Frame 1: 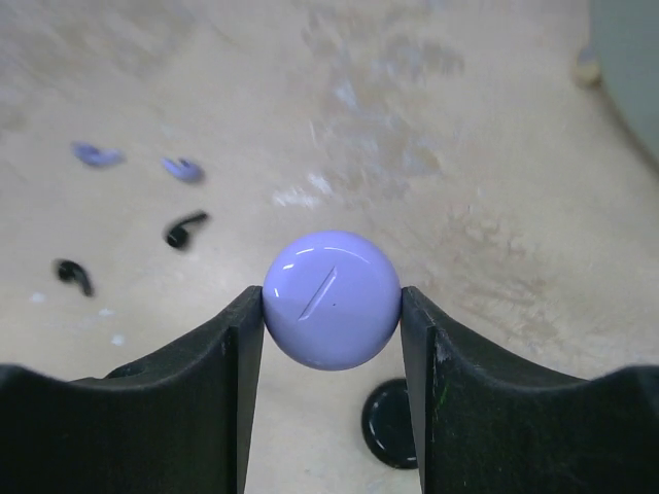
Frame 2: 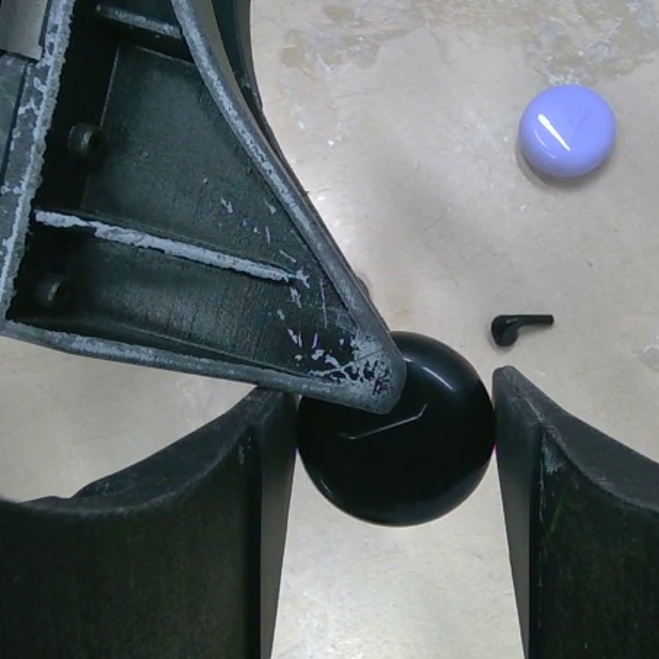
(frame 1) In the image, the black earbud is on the left.
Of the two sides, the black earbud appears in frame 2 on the right.
